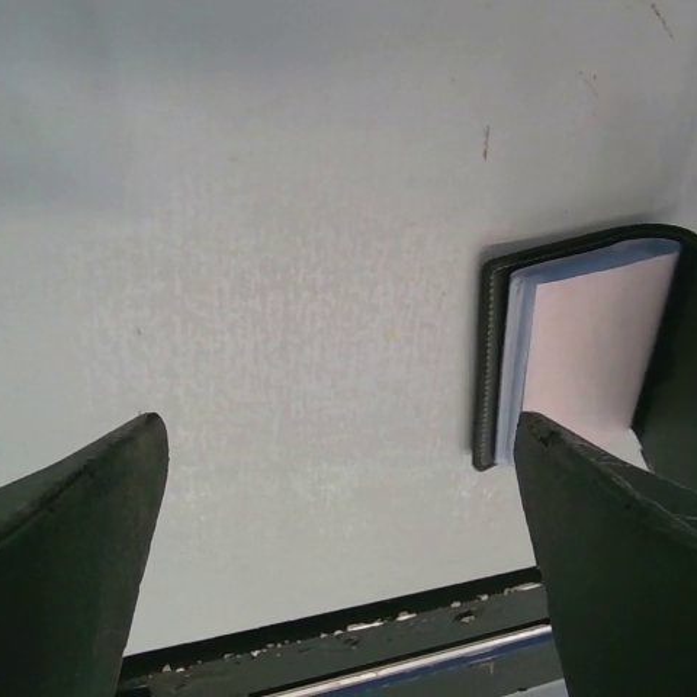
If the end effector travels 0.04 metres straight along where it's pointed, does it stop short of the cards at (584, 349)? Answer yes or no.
Yes
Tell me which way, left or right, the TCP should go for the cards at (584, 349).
right
